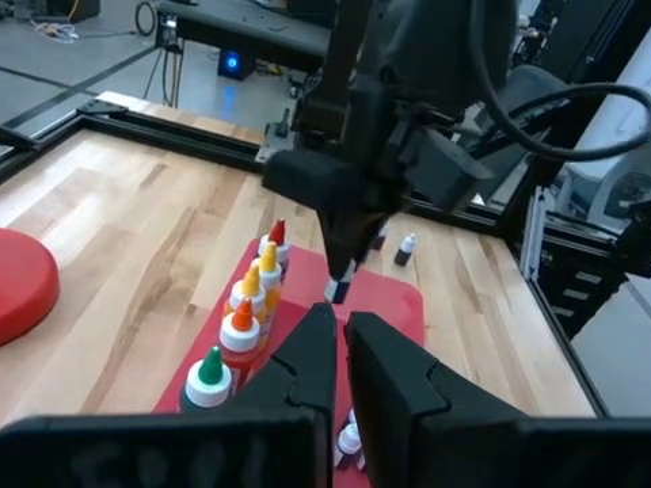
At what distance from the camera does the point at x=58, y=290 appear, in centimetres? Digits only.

40.8

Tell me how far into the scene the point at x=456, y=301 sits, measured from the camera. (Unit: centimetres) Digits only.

58.2

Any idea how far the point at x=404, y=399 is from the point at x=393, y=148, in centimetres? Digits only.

25.4

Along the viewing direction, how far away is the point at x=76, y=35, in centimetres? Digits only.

373.9

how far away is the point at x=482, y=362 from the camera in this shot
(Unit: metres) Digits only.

0.498

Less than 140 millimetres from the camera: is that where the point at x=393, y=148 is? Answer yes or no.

No.

